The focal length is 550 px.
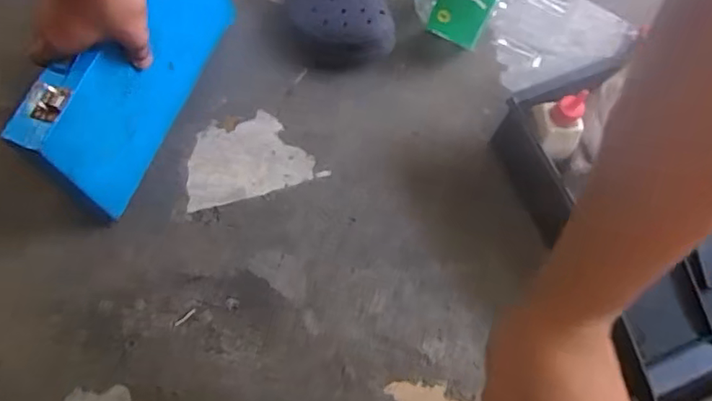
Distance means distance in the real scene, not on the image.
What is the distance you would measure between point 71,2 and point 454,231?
0.428 metres

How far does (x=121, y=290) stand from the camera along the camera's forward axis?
1.837 feet

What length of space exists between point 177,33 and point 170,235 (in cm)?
21.9

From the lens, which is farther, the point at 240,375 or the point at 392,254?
the point at 392,254

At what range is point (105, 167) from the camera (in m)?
0.532

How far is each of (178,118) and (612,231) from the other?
0.479m

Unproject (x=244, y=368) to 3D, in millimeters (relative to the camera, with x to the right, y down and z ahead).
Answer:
(-115, 172, 548)

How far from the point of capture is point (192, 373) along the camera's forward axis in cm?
53.9

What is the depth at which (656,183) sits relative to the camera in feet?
0.995

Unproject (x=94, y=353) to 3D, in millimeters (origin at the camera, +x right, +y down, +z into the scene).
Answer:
(-270, 158, 537)

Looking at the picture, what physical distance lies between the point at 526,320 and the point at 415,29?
1.524ft

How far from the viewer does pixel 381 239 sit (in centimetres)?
60.6

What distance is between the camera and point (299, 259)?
59.4 centimetres

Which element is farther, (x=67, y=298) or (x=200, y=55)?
(x=200, y=55)

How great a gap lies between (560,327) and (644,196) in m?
0.087

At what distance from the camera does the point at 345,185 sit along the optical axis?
624 millimetres

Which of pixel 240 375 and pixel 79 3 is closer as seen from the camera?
pixel 79 3

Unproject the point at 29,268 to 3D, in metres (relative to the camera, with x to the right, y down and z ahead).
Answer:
(-0.347, 0.072, 0.550)

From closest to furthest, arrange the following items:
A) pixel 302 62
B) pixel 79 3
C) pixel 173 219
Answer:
pixel 79 3 → pixel 173 219 → pixel 302 62

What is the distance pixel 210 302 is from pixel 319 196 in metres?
0.166

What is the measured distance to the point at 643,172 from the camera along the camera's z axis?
1.012 ft

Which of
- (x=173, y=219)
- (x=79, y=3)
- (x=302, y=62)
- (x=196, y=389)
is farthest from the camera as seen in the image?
(x=302, y=62)

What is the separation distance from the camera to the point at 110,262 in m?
0.567
